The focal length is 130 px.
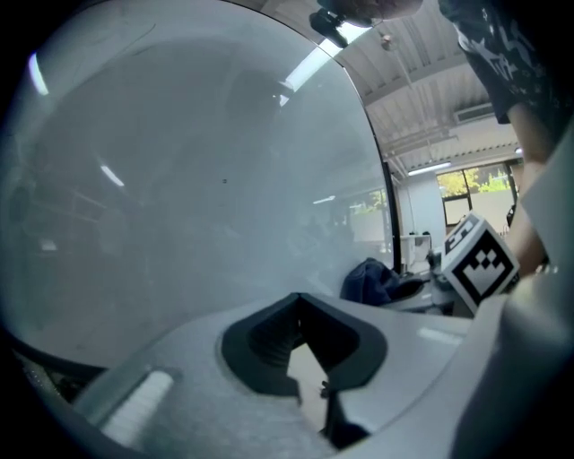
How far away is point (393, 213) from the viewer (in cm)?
33.8

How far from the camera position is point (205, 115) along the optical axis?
0.131 m

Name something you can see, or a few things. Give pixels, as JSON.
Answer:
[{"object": "cloth", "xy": [372, 280]}]

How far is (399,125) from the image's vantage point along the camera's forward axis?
1.752 m

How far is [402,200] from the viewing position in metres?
3.391

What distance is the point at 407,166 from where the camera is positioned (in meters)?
3.033

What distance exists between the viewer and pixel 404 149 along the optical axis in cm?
218.7

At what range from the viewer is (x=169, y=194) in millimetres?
113
